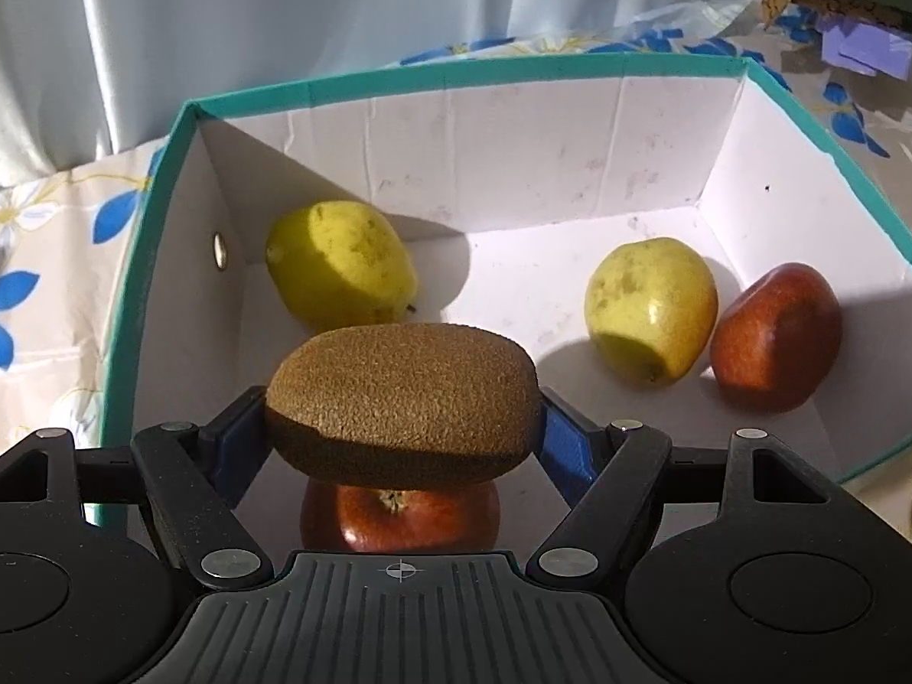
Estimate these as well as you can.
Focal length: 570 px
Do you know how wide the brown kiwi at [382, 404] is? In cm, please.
~3.9 centimeters

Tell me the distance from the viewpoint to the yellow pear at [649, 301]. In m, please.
~0.221 meters

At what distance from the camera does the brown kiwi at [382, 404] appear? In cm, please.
~12.0 centimeters

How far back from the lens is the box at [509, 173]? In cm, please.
~29.2 centimeters

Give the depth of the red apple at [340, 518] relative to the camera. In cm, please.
~16.5 centimeters

